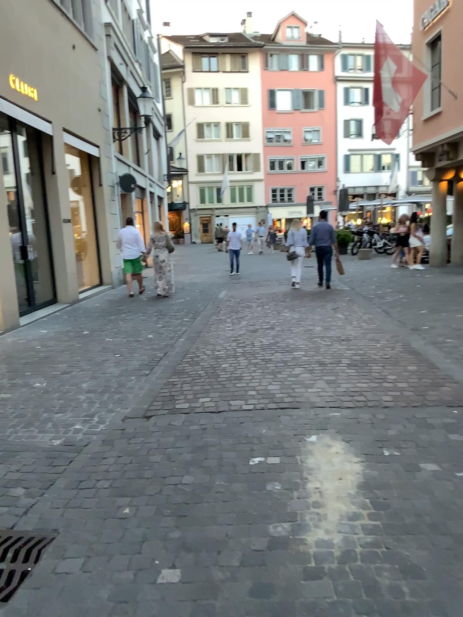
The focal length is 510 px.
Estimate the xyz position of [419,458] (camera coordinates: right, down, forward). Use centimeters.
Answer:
(108, 89, 291)

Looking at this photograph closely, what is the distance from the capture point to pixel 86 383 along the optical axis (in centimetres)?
472

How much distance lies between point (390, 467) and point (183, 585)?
53.6 inches

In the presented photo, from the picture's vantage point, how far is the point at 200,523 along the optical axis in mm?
2389

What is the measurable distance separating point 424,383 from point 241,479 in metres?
2.15

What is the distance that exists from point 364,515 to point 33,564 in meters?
1.48

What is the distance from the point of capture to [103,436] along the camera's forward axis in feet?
11.6

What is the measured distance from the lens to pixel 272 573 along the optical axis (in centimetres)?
200

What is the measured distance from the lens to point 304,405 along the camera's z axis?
390cm

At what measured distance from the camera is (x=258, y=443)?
3232 millimetres

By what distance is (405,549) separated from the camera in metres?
2.10

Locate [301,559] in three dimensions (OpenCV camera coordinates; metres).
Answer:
(0.29, 1.04, 2.07)

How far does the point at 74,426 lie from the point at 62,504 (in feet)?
3.50

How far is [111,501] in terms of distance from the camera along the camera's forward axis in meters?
2.66

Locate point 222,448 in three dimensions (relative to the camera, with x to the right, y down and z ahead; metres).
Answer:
(-0.05, 0.92, 3.20)

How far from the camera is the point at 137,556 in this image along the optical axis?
2189 millimetres
